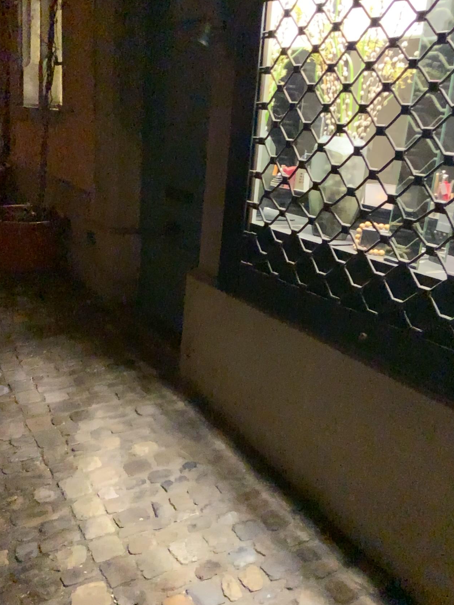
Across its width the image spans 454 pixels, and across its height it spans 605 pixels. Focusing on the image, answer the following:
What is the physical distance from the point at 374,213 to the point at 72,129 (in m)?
2.73

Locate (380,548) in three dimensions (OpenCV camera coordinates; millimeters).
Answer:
(477, 765, 1779)

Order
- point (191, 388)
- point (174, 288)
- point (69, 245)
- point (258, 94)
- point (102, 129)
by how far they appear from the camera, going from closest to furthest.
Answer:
1. point (258, 94)
2. point (191, 388)
3. point (174, 288)
4. point (102, 129)
5. point (69, 245)

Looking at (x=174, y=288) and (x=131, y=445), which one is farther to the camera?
(x=174, y=288)

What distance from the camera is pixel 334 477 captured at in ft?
6.35

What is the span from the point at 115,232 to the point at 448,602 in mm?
2722

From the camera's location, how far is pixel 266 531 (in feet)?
6.12

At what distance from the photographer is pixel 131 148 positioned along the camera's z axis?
133 inches

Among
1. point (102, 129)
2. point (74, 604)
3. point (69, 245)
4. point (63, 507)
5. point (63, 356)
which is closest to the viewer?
point (74, 604)

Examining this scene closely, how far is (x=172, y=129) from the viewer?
3099 mm

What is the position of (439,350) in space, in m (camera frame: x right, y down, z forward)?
(0.59, 0.13, 1.57)

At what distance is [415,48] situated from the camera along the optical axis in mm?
1579

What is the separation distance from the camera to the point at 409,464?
166 cm

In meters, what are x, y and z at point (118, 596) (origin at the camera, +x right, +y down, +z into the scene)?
(-0.30, 0.81, 1.59)

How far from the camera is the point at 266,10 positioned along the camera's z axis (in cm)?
206

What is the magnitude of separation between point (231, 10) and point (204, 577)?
77.2 inches

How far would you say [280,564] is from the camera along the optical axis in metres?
1.74

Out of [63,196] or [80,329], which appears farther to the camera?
[63,196]

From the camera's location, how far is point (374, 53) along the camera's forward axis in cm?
176

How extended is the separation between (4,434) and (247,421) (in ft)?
3.12

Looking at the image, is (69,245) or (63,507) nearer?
(63,507)

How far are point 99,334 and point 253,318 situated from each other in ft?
3.88

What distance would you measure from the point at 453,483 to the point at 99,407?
1.49 meters
